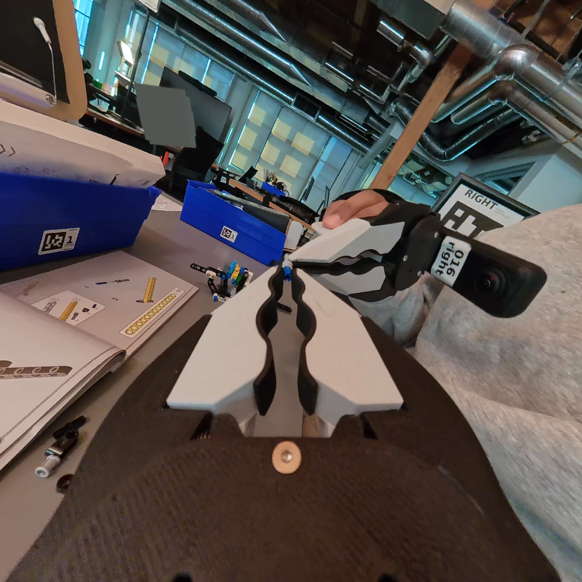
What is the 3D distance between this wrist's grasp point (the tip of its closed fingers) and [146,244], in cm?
38.1

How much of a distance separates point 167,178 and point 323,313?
286.2cm

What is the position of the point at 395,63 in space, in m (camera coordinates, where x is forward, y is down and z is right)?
(3.431, -3.197, 1.463)

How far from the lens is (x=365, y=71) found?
384.1 cm

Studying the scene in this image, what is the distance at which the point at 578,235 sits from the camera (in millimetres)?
243

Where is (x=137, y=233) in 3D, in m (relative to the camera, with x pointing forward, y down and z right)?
(0.386, -0.091, -0.243)

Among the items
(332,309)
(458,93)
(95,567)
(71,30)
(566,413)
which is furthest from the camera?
(458,93)

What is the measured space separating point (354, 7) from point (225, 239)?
4218 millimetres

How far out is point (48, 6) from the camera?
333 mm

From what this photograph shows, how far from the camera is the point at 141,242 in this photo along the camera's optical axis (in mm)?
427

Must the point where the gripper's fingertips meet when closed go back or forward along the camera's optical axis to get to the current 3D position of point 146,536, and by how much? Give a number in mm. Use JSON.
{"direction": "back", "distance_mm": 112}

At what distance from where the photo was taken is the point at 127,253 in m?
0.37

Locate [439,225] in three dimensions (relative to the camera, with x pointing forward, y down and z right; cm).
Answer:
(22.2, -6.0, 13.6)

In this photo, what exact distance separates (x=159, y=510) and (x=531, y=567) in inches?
2.48

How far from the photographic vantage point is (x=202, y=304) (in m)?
0.36

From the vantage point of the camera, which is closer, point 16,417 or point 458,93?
point 16,417

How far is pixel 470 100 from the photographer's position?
235.5cm

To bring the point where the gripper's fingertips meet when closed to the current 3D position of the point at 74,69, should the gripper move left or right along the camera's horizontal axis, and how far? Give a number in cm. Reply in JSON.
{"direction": "left", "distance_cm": 33.3}

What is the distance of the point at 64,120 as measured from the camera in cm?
37.2

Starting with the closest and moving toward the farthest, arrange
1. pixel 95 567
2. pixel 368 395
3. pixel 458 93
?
pixel 95 567 < pixel 368 395 < pixel 458 93

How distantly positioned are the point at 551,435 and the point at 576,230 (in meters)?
0.22

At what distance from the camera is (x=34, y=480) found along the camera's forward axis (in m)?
0.13

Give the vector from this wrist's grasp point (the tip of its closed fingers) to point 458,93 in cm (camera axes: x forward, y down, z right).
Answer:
(219.3, -188.0, 161.2)

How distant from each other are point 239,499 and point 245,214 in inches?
24.82

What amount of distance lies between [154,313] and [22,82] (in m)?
0.34

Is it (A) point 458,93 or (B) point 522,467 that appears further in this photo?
(A) point 458,93

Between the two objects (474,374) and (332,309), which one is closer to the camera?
(332,309)
